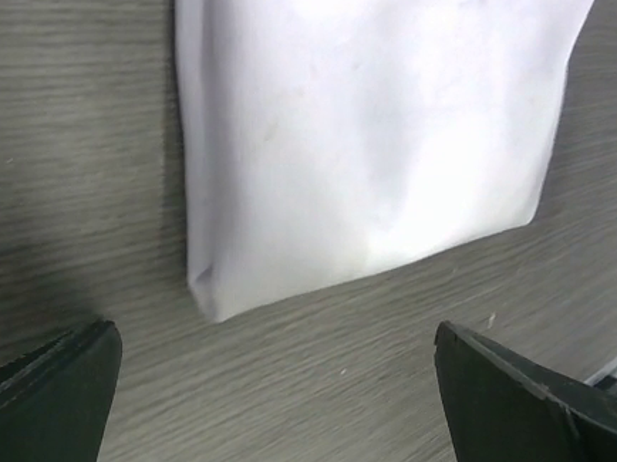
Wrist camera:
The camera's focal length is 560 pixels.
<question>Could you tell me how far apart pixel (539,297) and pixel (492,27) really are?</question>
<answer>~0.190 m.</answer>
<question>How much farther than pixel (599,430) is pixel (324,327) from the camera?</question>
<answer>~0.134 m.</answer>
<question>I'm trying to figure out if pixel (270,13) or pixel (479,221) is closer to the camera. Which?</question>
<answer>Pixel (270,13).</answer>
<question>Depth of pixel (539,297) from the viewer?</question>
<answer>~0.329 m.</answer>
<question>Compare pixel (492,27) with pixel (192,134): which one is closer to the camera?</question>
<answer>Pixel (192,134).</answer>
